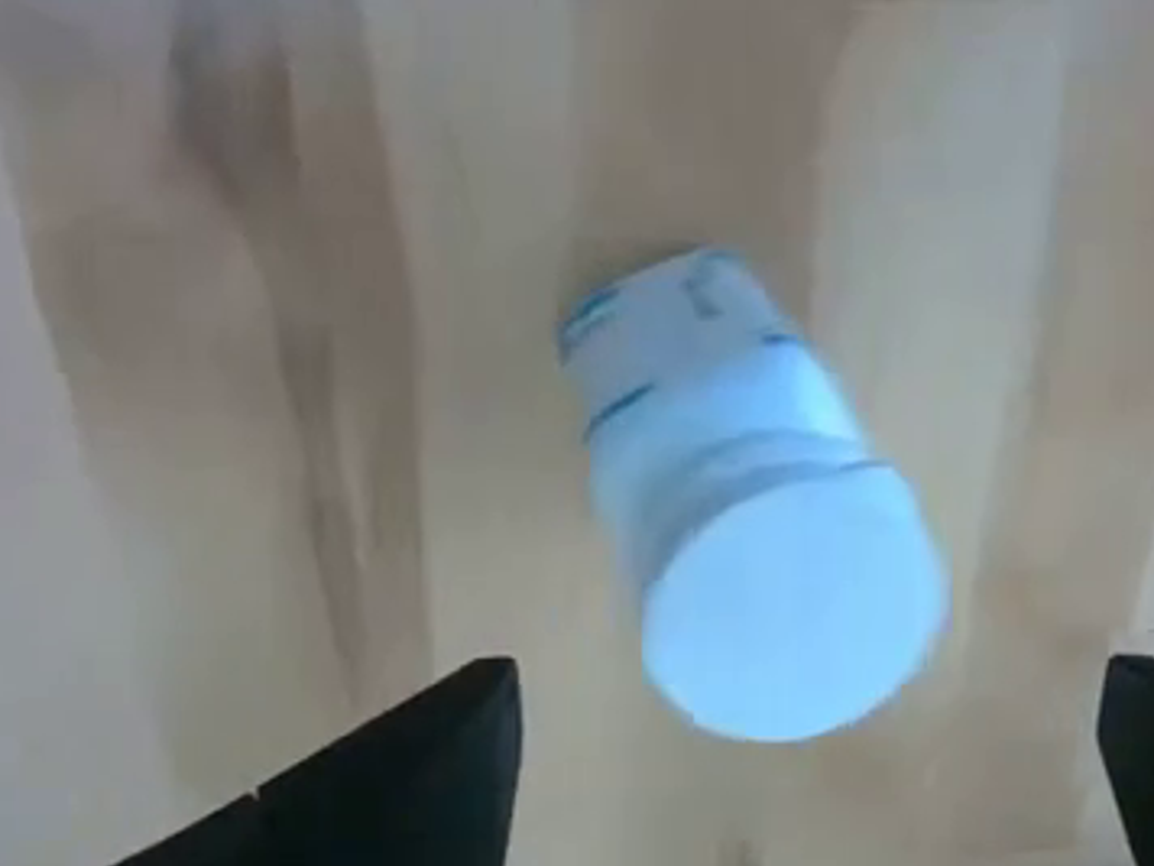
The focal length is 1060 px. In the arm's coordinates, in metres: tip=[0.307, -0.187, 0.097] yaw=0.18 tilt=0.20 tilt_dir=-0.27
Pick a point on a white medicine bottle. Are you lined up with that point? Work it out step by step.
White medicine bottle: at (743, 501)
Spot straight below the gripper: (795, 621)
Gap right in the picture ~ -0.006 m
Gap up in the picture ~ 0.016 m
Picture right, in the arm's axes = (cos(yaw), sin(yaw)) = (cos(0.18), sin(0.18)) = (0.984, 0.179)
Picture up, in the arm's axes = (-sin(yaw), cos(yaw)) = (-0.179, 0.984)
Move = gap right * picture right + gap up * picture up = -0.006 * (0.984, 0.179) + 0.016 * (-0.179, 0.984) = (-0.009, 0.015) m
New position = tip + move = (0.307, -0.187) + (-0.009, 0.015) = (0.298, -0.172) m
Distance to move = sqrt((-0.009)**2 + 0.015**2) = 0.017 m
Lined up (within 0.02 m)? 0.017 < 0.02, so yes
